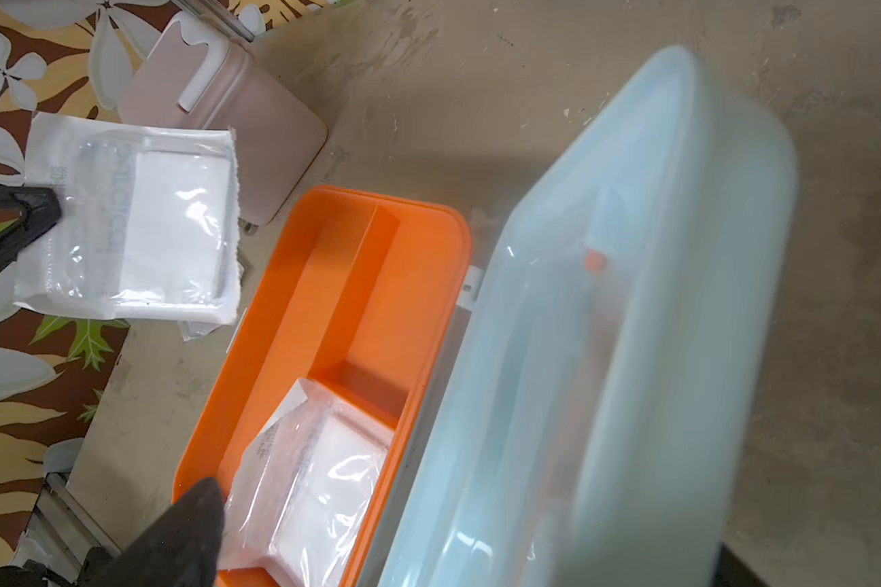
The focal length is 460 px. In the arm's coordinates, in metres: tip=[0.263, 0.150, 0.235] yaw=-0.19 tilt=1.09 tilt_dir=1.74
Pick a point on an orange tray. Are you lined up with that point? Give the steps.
Orange tray: at (347, 318)
Where the gripper would land if lowered vertically: (643, 516)
Gap right in the picture ≈ -0.129 m
Gap up in the picture ≈ 0.099 m
Picture right, in the arm's axes = (cos(yaw), sin(yaw)) = (cos(-0.19), sin(-0.19)) = (0.982, -0.189)
Picture up, in the arm's axes = (-sin(yaw), cos(yaw)) = (0.189, 0.982)
Move = gap right * picture right + gap up * picture up = -0.129 * (0.982, -0.189) + 0.099 * (0.189, 0.982) = (-0.108, 0.122) m
Goal = tip + move = (0.263, 0.150) + (-0.108, 0.122) = (0.155, 0.272) m
Length of the move = sqrt((-0.108)^2 + 0.122^2) = 0.163 m
Lined up (within 0.02 m)? 0.163 >= 0.02, so no
